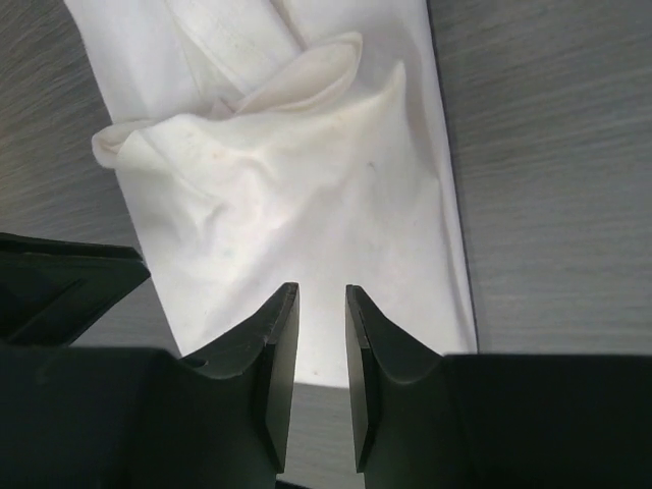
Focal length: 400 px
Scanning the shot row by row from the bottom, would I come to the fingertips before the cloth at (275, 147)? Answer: yes
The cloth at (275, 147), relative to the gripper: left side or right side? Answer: left
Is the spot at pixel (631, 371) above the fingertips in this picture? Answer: no
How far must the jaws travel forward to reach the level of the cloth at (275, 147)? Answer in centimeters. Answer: 11.1cm
